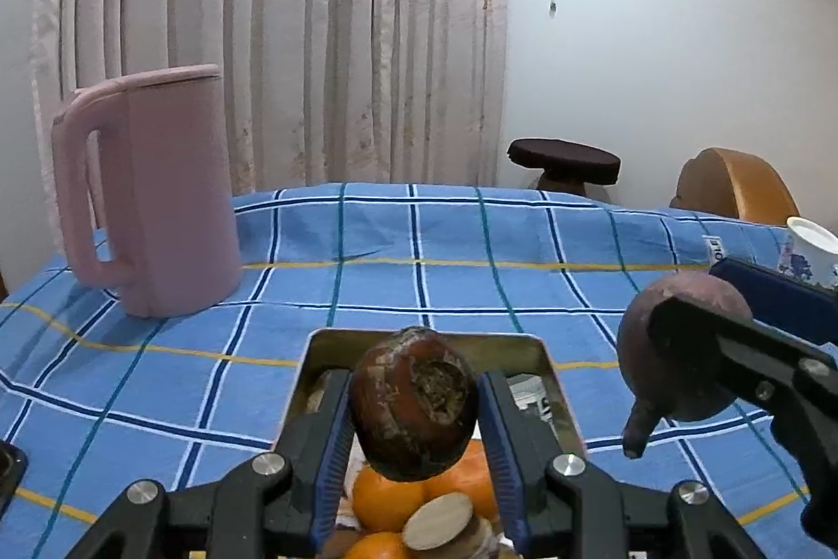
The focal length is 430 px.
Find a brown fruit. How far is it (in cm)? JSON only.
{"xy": [413, 403], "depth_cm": 10.2}
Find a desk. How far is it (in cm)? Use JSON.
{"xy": [410, 239], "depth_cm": 45.6}
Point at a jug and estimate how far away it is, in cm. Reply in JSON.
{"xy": [152, 190], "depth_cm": 30.0}
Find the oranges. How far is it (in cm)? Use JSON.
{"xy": [389, 497], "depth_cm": 17.2}
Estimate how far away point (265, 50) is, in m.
1.08
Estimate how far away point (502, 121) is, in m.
2.59
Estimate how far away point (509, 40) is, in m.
2.37
